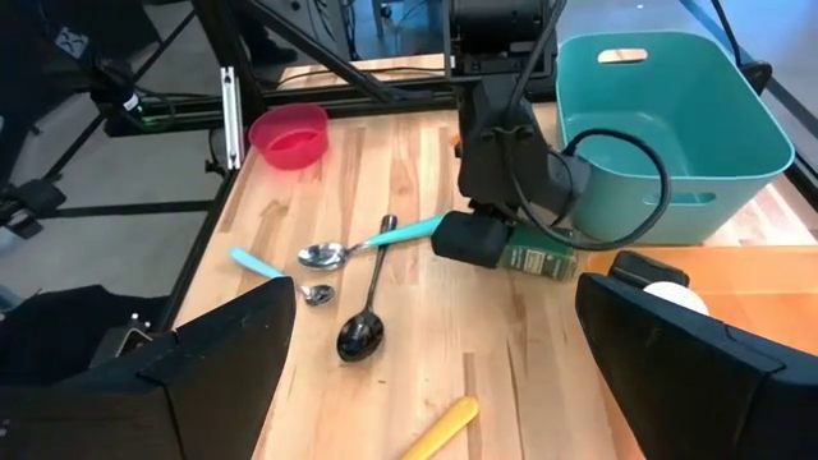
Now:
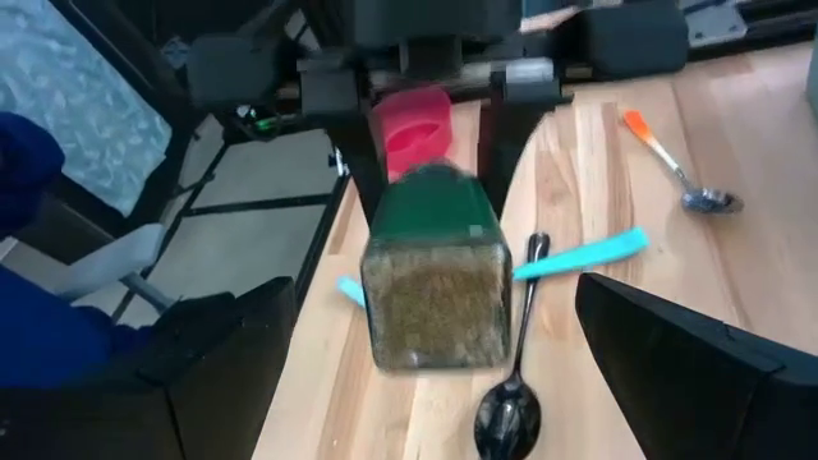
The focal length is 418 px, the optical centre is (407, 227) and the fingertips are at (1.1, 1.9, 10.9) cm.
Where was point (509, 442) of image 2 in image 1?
[362, 340]
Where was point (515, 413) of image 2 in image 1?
[366, 326]
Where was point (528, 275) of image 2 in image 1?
[380, 242]
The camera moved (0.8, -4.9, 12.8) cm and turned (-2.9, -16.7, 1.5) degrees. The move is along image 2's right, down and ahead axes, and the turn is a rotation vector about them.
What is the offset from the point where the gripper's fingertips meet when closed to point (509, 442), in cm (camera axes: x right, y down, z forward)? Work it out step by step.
Same point in image 1: (362, 340)
Lens distortion: small
With the camera's turn undone = (362, 340) rotated by (2.9, 16.7, -1.5) degrees = (487, 318)
Parallax in y = 318 - 442 = -124 px
Pixels from centre = 318 - 227 = 91 px
Depth = (focal length · move down - pixels from centre · move ahead) / parallax = (418 · (-4.9) - 91 · 12.8) / (-124) = (-2048.2 - 1164.8) / (-124) = -3213 / (-124) = 25.9 cm
Right of the camera ≈ 6.4 cm
Down from the camera ≈ 13.5 cm
From the fingertips = (right, down, depth) - fingertips = (6.4, 13.5, 25.9) - (1.1, 1.9, 10.9) = (5.3, 11.6, 15.0) cm
Would the fingertips close on that exact spot? no
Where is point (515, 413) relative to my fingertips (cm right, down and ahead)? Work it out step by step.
Same point in image 1: (366, 326)
Lens distortion: small
With the camera's turn undone = (366, 326) rotated by (2.9, 16.7, -1.5) degrees = (491, 304)
Parallax in y = 304 - 413 = -109 px
Pixels from centre = 304 - 227 = 77 px
Depth = (focal length · move down - pixels from centre · move ahead) / parallax = (418 · (-4.9) - 77 · 12.8) / (-109) = (-2048.2 - 985.6) / (-109) = -3033.8 / (-109) = 27.8 cm
Right of the camera ≈ 7.3 cm
Down from the camera ≈ 12.6 cm
From the fingertips = (right, down, depth) - fingertips = (7.3, 12.6, 27.8) - (1.1, 1.9, 10.9) = (6.2, 10.7, 16.9) cm
Would the fingertips close on that exact spot? no
